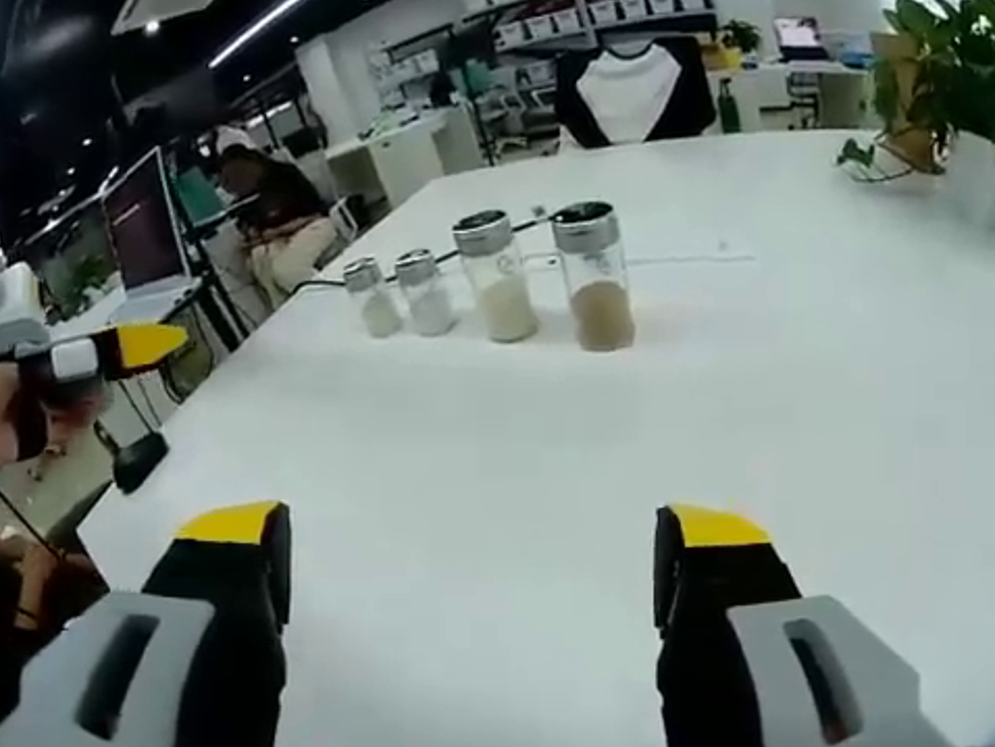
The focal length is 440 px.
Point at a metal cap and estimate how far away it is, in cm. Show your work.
Position in the image: (585, 225)
Endpoints: (552, 227), (619, 227)
Apparent size = 619 - 552 = 67 px
Real size ~ 5.4 cm
Distance from the camera = focal length * real size / apparent size = 440 * 5.4 / 67 = 35.5 cm
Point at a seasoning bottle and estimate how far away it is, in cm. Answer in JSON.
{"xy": [483, 236], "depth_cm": 38.5}
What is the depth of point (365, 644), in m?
0.207
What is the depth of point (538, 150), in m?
4.269
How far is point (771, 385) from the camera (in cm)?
27.5
